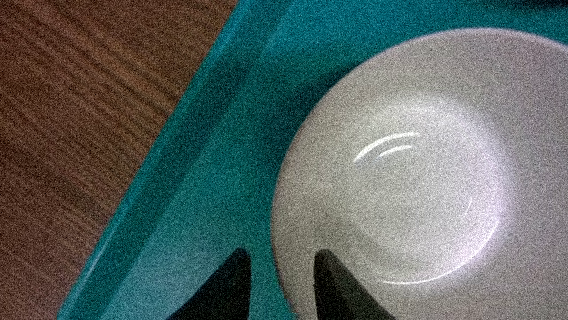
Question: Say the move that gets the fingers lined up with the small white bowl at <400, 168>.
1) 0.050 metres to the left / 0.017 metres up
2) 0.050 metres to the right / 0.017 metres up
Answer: 2)

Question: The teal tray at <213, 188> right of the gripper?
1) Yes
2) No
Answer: 2)

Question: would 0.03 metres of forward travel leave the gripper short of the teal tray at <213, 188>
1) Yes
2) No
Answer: 1)

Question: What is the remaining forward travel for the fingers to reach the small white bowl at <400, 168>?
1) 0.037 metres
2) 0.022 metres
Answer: 1)

